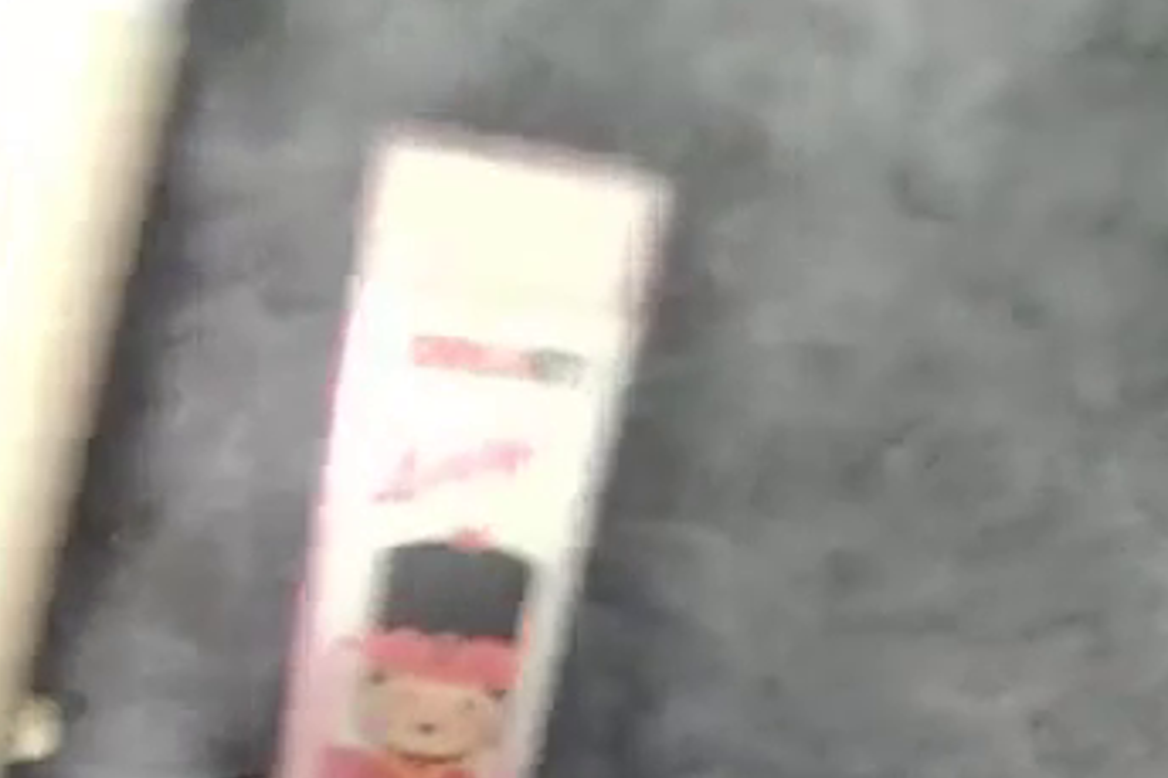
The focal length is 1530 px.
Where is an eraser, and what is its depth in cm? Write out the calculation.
Position in the image: (463, 538)
Endpoints: (306, 556), (573, 604)
Span in the image = sqrt((573 - 306)**2 + (604 - 556)**2) = 271 px
Physical span ~ 1.7 cm
Depth = focal length * physical span / span in the image = 1530 * 1.7 / 271 = 9.6 cm
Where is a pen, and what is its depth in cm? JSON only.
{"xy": [25, 361], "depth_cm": 9.3}
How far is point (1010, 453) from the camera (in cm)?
10.6
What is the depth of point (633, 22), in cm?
9.4
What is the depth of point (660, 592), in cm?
11.0
